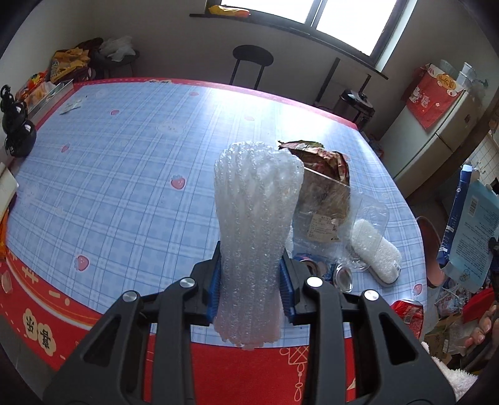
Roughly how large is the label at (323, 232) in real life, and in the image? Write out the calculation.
Physical size ≈ 4.0 cm
Edges: (321, 242), (328, 216)
Apparent size = √((328 - 321)² + (242 - 216)²) = 27 px
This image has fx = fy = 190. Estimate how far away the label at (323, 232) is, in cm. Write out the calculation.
Depth = focal length · physical size / apparent size = 190 · 4.0 / 27 = 28.1 cm
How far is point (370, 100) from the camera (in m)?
1.295
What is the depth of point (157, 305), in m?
0.064
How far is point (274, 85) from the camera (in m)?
1.241
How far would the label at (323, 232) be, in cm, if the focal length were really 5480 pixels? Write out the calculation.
Depth = focal length · physical size / apparent size = 5480 · 4.0 / 27 = 811.9 cm
